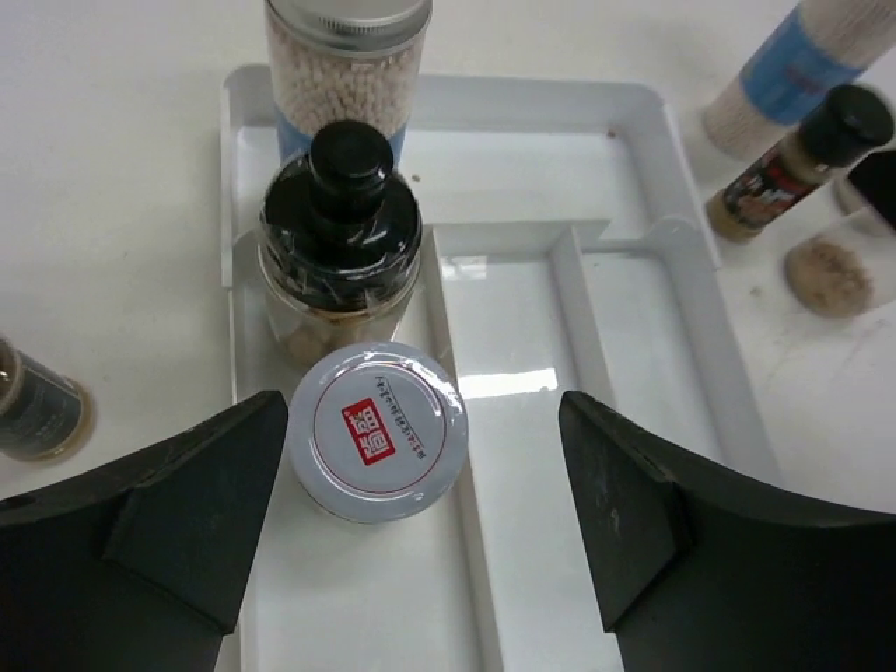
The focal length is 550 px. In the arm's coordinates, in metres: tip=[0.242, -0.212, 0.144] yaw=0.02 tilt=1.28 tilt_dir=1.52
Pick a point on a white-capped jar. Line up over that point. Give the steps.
White-capped jar: at (378, 431)
Spot straight below the gripper: (399, 435)
Offset right in the image: about -0.007 m
Offset up in the image: about 0.000 m
Image right, in the arm's axes = (cos(yaw), sin(yaw)) = (cos(0.02), sin(0.02)) = (1.000, 0.020)
Image up, in the arm's axes = (-sin(yaw), cos(yaw)) = (-0.020, 1.000)
Move = offset right * image right + offset up * image up = -0.007 * (1.000, 0.020) + 0.000 * (-0.020, 1.000) = (-0.007, 0.000) m
Target = tip + move = (0.242, -0.212) + (-0.007, 0.000) = (0.235, -0.212) m
Distance to move = sqrt((-0.007)^2 + 0.000^2) = 0.007 m
Lined up already (within 0.02 m)? 0.007 < 0.02, so yes
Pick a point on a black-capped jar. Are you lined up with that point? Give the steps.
Black-capped jar: at (339, 224)
Spot straight below the gripper: (399, 435)
Offset right in the image: about -0.025 m
Offset up in the image: about 0.062 m
Image right, in the arm's axes = (cos(yaw), sin(yaw)) = (cos(0.02), sin(0.02)) = (1.000, 0.020)
Image up, in the arm's axes = (-sin(yaw), cos(yaw)) = (-0.020, 1.000)
Move = offset right * image right + offset up * image up = -0.025 * (1.000, 0.020) + 0.062 * (-0.020, 1.000) = (-0.026, 0.061) m
Target = tip + move = (0.242, -0.212) + (-0.026, 0.061) = (0.216, -0.151) m
Distance to move = sqrt((-0.026)^2 + 0.061^2) = 0.066 m
Lined up (within 0.02 m)? 0.066 >= 0.02, so no
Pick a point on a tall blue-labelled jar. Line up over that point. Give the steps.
Tall blue-labelled jar: at (347, 56)
Spot straight below the gripper: (399, 435)
Offset right in the image: about -0.027 m
Offset up in the image: about 0.120 m
Image right, in the arm's axes = (cos(yaw), sin(yaw)) = (cos(0.02), sin(0.02)) = (1.000, 0.020)
Image up, in the arm's axes = (-sin(yaw), cos(yaw)) = (-0.020, 1.000)
Move = offset right * image right + offset up * image up = -0.027 * (1.000, 0.020) + 0.120 * (-0.020, 1.000) = (-0.029, 0.119) m
Target = tip + move = (0.242, -0.212) + (-0.029, 0.119) = (0.213, -0.093) m
Distance to move = sqrt((-0.029)^2 + 0.119^2) = 0.122 m
Lined up already (within 0.02 m)? 0.122 >= 0.02, so no
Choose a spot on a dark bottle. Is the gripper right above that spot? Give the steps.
Dark bottle: at (35, 406)
Spot straight below the gripper: (399, 435)
Offset right in the image: about -0.135 m
Offset up in the image: about 0.016 m
Image right, in the arm's axes = (cos(yaw), sin(yaw)) = (cos(0.02), sin(0.02)) = (1.000, 0.020)
Image up, in the arm's axes = (-sin(yaw), cos(yaw)) = (-0.020, 1.000)
Move = offset right * image right + offset up * image up = -0.135 * (1.000, 0.020) + 0.016 * (-0.020, 1.000) = (-0.135, 0.013) m
Target = tip + move = (0.242, -0.212) + (-0.135, 0.013) = (0.107, -0.199) m
Distance to move = sqrt((-0.135)^2 + 0.013^2) = 0.136 m
Lined up (within 0.02 m)? 0.136 >= 0.02, so no
